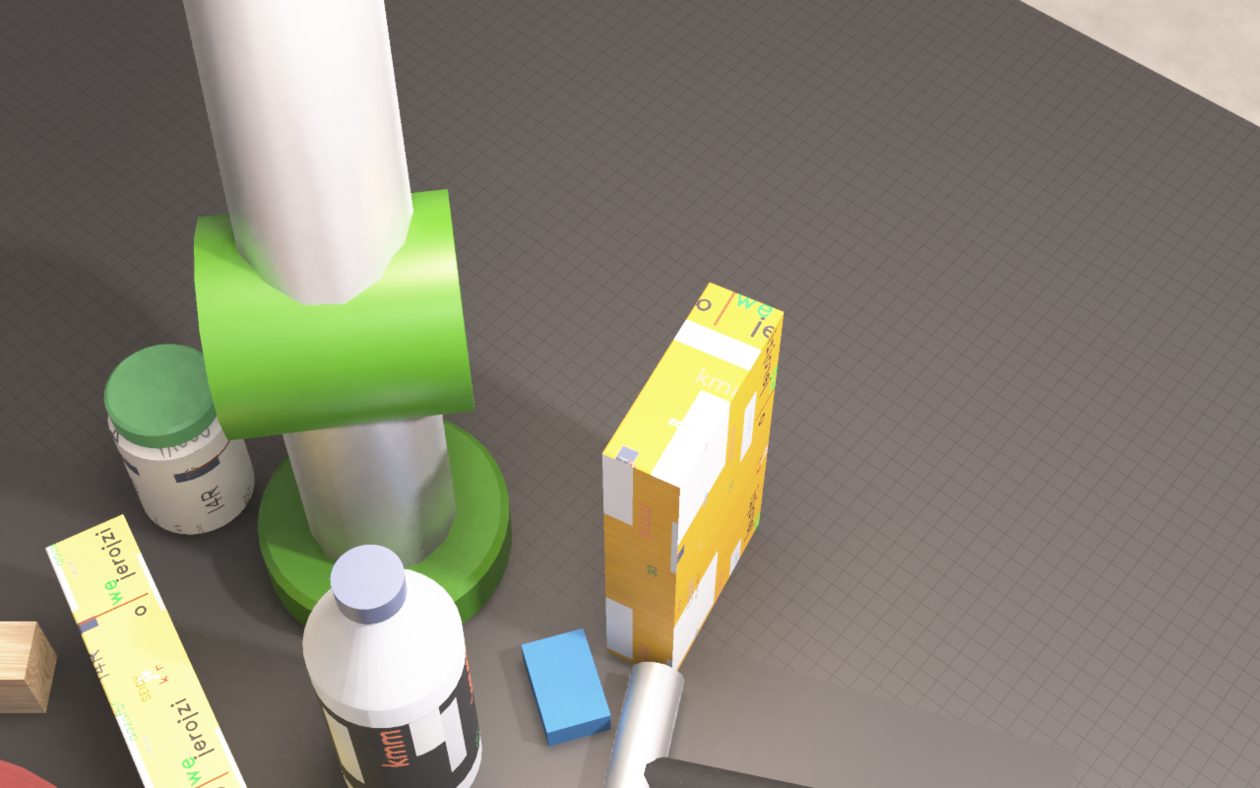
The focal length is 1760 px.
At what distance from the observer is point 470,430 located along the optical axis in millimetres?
970

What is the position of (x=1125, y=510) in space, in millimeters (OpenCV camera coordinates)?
(265, 62, 941)

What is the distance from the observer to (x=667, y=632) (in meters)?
0.84

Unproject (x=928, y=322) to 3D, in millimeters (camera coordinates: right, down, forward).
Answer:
(172, -41, 1013)

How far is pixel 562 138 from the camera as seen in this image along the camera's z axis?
43.12 inches

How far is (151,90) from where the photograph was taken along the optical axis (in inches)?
44.06

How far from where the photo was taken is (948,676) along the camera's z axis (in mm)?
885

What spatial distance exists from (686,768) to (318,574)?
0.680 ft

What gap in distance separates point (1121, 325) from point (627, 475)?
397 mm

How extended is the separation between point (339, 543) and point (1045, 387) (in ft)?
1.32

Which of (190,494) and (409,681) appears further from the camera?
(190,494)

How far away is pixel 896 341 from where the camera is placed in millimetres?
1005

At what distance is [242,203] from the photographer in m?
0.70

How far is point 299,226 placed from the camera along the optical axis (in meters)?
0.69

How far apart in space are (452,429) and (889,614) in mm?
247

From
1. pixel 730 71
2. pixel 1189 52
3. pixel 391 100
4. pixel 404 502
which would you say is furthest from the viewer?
pixel 1189 52

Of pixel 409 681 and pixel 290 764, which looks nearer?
pixel 409 681

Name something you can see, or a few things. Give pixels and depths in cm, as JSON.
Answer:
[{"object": "block", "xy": [566, 688], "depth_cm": 86.3}, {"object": "jar", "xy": [176, 440], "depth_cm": 85.9}]
